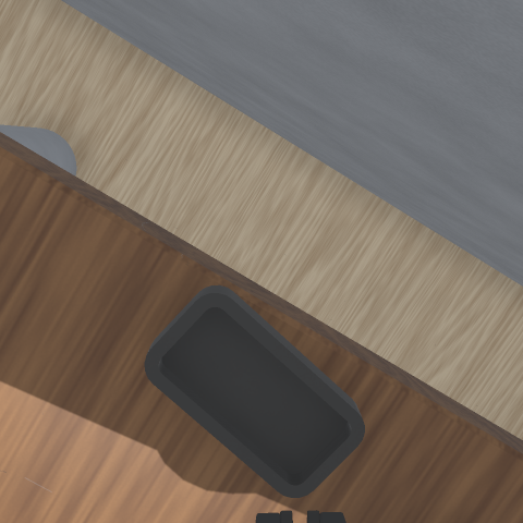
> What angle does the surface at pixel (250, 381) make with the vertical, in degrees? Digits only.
90
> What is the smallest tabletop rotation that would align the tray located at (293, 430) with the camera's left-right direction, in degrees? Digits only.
43
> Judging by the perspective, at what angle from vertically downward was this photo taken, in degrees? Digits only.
10
